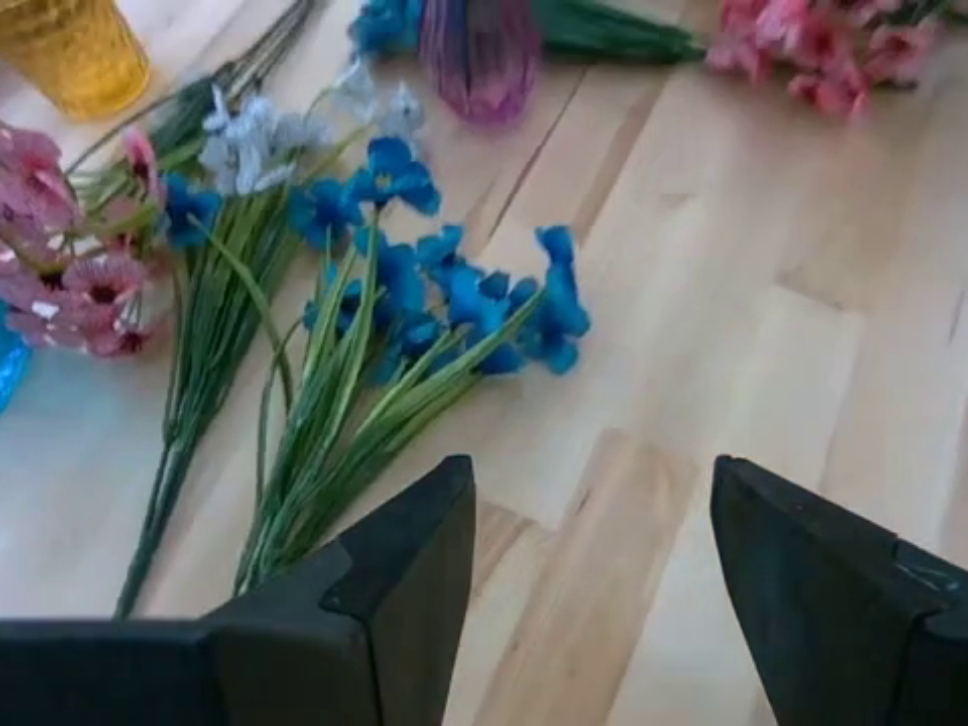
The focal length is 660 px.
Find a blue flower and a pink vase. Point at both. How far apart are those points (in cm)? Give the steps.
Blue flower: at (394, 178), depth ~ 23.6 cm
Pink vase: at (478, 37), depth ~ 30.2 cm
Offset across the image ~ 8.9 cm
Depth offset = 30.2 - 23.6 = 6.6 cm
Distance = sqrt(offset across the image**2 + depth offset**2) = sqrt(8.9**2 + 6.6**2) = 11.1 cm
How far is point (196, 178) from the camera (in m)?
0.320
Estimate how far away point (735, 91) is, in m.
0.346
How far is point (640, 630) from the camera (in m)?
0.239
